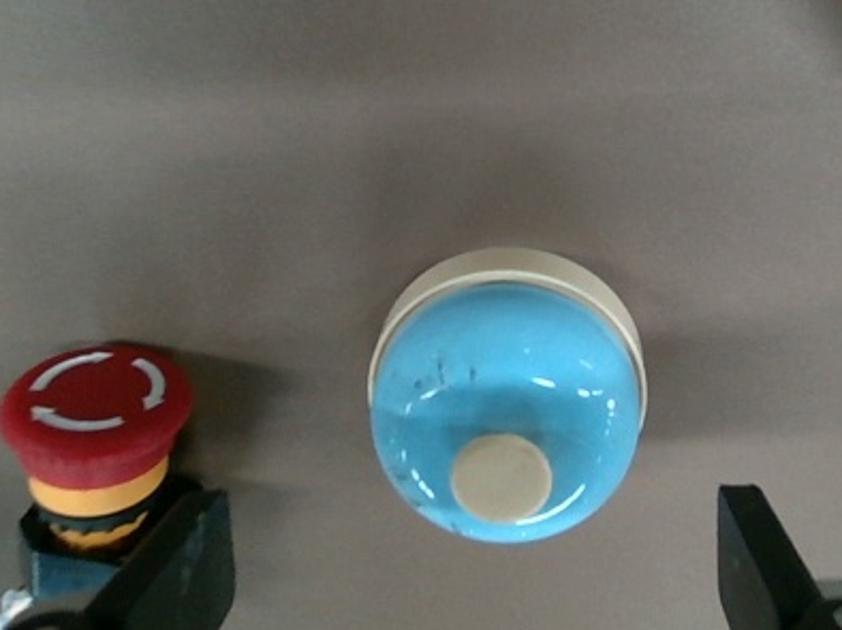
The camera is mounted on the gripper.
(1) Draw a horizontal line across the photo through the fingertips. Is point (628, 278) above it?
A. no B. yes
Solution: B
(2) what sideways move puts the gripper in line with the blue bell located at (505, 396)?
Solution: right 0.6cm
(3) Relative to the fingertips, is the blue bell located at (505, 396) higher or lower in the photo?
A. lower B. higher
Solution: B
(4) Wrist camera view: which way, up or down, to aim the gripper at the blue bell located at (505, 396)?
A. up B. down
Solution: A
